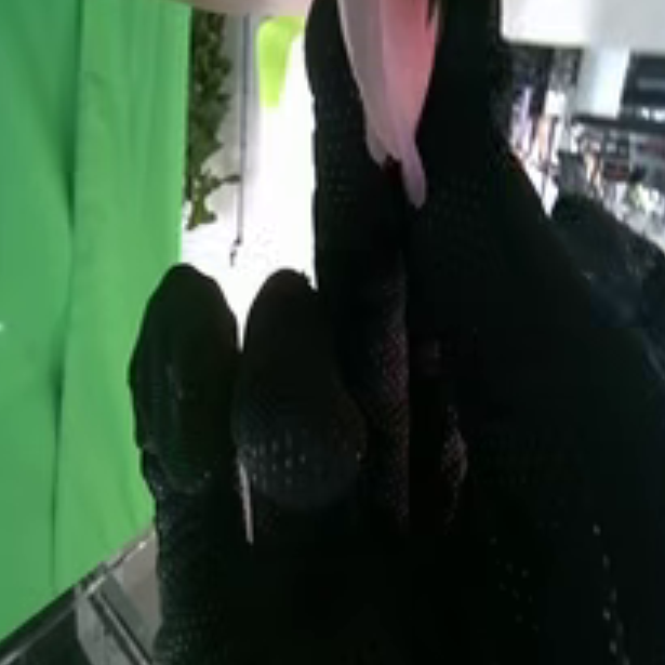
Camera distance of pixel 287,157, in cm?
283.5 centimeters.
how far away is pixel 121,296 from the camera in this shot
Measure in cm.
115.3 centimeters.
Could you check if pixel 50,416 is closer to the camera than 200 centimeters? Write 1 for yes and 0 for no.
1
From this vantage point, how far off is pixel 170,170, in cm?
122.9 centimeters.
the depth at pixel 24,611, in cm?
106.4 centimeters.
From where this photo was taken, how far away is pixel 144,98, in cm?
113.0 centimeters.
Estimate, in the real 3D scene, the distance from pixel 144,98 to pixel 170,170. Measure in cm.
14.7 centimeters.
